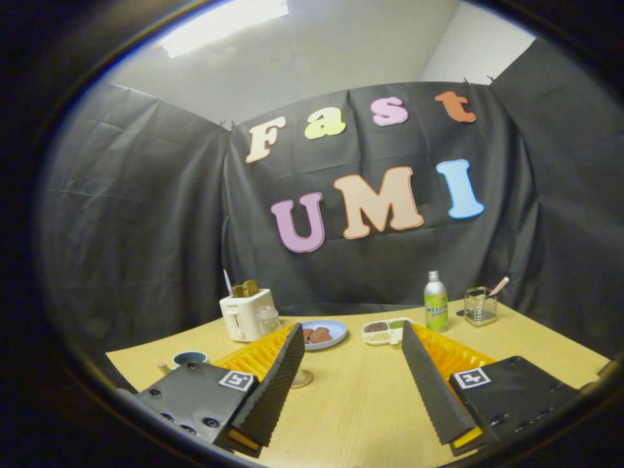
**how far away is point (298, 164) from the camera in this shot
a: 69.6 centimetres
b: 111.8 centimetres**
b

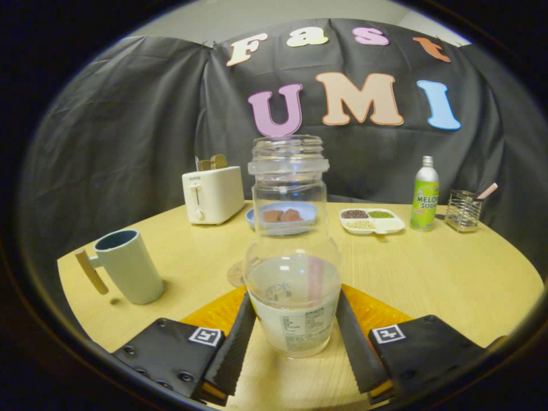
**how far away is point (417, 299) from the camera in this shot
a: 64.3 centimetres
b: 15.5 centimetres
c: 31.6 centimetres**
b

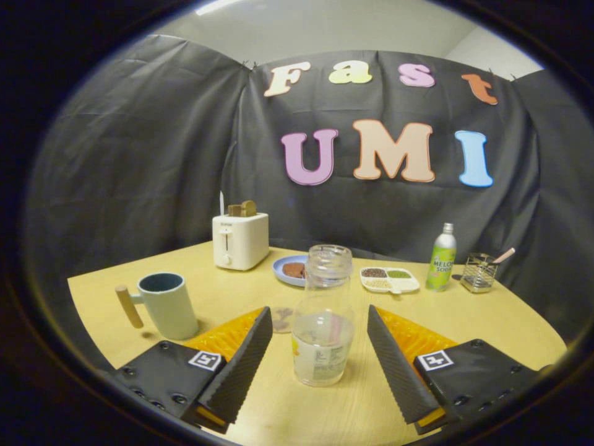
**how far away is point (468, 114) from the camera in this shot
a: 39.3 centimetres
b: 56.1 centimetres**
b

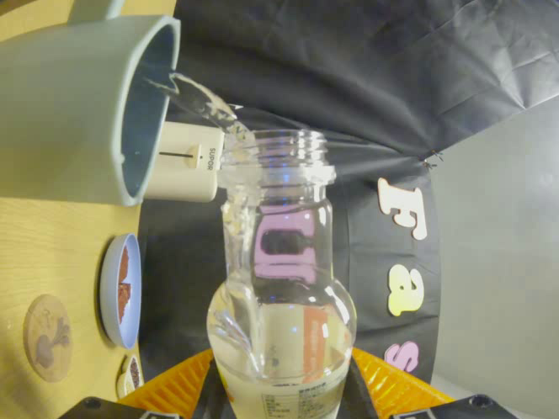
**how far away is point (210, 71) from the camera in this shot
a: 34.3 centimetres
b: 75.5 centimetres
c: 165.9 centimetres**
b

